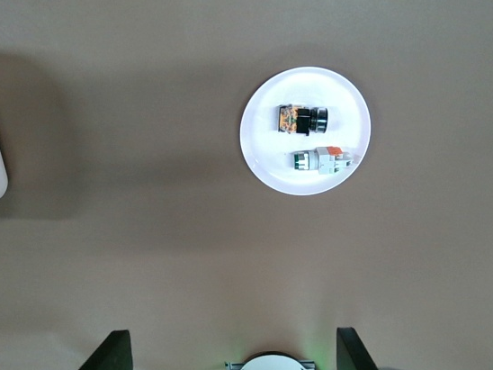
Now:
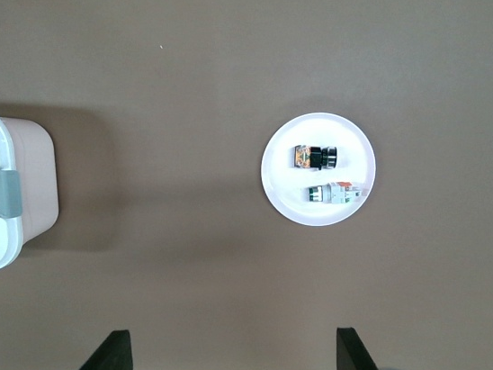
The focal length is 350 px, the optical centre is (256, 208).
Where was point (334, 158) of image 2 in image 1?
[324, 122]
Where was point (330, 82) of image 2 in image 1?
[324, 26]
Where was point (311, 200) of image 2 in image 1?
[297, 168]
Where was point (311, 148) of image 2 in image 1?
[298, 111]
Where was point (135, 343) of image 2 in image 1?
[113, 306]
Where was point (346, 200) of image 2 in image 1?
[336, 170]
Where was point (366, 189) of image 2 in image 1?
[358, 156]
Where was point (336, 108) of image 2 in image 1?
[329, 60]
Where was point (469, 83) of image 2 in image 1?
[490, 30]
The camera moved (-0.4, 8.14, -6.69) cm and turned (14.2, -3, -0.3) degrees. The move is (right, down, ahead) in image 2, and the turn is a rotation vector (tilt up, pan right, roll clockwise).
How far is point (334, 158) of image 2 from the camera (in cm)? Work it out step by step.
Match in image 1: (324, 122)
Lens distortion: small
With the camera's turn undone = (324, 122) rotated by (-14.2, 3, 0.3) degrees = (341, 210)
Disparity in y = 210 - 158 = 52 px
Pixels from centre = 210 - 208 = 2 px
Depth = (focal length * move down - pixels from centre * move ahead) / disparity = (350 * 8.14 - 2 * (-6.69)) / 52 = (2849 - (-13.38)) / 52 = 2862.38 / 52 = 55.0 cm
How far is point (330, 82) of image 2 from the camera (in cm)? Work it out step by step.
Match in image 1: (324, 26)
Lens distortion: small
With the camera's turn undone = (324, 26) rotated by (-14.2, 3, 0.3) degrees = (337, 124)
Disparity in y = 124 - 82 = 42 px
Pixels from centre = 124 - 208 = -84 px
Depth = (focal length * move down - pixels from centre * move ahead) / disparity = (350 * 8.14 - (-84) * (-6.69)) / 42 = (2849 - 561.96) / 42 = 2287.04 / 42 = 54.5 cm
